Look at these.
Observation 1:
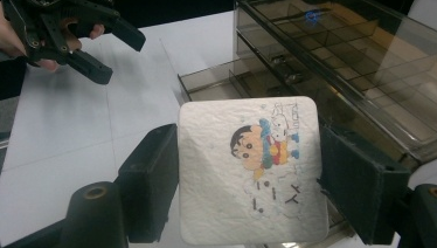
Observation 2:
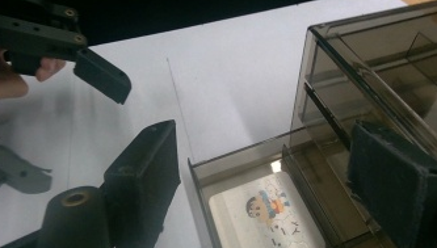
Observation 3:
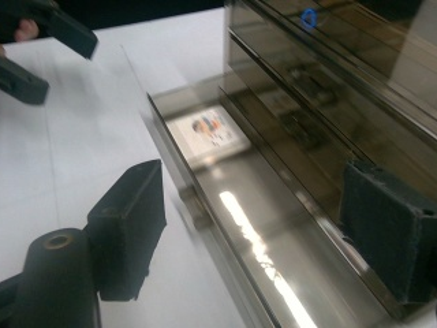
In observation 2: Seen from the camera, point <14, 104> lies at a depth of 27.7 cm.
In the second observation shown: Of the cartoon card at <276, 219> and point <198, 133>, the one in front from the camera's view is the cartoon card at <276, 219>.
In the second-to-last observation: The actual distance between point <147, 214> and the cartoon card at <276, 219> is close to 12.3 cm.
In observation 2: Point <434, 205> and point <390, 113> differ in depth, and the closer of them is point <434, 205>.
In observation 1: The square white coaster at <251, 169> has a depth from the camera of 9.6 cm.
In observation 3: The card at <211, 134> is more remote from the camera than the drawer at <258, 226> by 5.3 cm.
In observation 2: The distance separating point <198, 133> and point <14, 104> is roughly 18.0 cm.
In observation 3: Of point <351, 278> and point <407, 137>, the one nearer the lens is point <407, 137>.
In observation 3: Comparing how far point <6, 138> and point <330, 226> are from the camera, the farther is point <6, 138>.
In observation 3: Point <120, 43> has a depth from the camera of 36.7 cm.
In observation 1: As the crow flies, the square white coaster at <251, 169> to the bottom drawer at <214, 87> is 23.4 cm.
